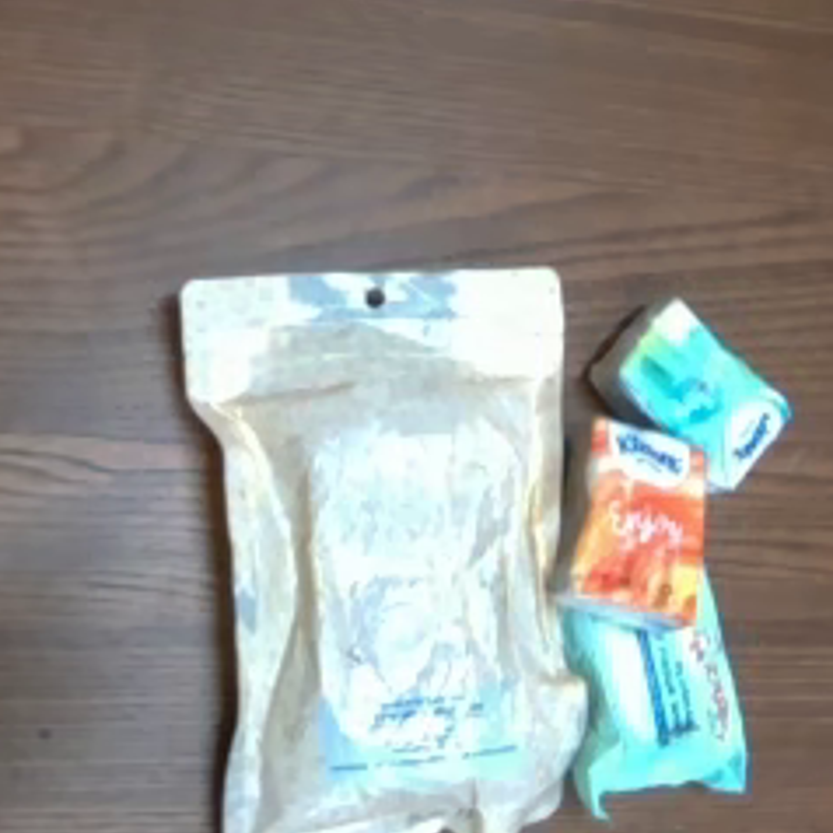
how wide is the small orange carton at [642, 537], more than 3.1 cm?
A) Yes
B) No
A
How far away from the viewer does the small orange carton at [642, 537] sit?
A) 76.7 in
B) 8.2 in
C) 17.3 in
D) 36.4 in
C
